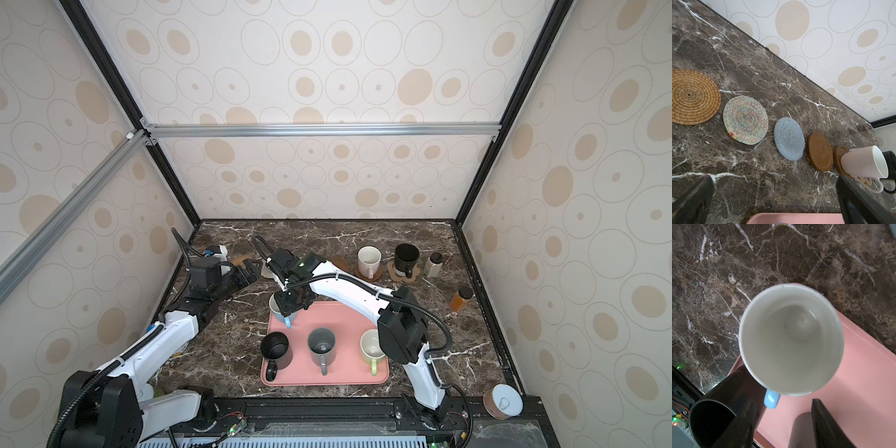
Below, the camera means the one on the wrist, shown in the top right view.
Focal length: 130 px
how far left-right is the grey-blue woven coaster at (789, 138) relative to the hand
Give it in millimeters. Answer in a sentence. The left/right displacement of the grey-blue woven coaster at (789, 138) relative to the tool tip is 40 mm right.
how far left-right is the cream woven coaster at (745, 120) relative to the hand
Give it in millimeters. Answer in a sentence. The left/right displacement of the cream woven coaster at (745, 120) relative to the tool tip is 62 mm left.
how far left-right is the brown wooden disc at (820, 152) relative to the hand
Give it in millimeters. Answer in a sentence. The left/right displacement of the brown wooden disc at (820, 152) relative to the tool tip is 142 mm right.
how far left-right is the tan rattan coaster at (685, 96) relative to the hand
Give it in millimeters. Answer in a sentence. The left/right displacement of the tan rattan coaster at (685, 96) relative to the tool tip is 159 mm left.
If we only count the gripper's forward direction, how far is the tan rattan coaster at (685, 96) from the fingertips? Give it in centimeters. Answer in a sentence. The axial distance from the jaws to the tan rattan coaster at (685, 96) is 15.6 cm.
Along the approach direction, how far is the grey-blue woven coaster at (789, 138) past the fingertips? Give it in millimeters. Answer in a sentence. Along where the gripper points, the separation between its tips and the grey-blue woven coaster at (789, 138) is 205 mm.
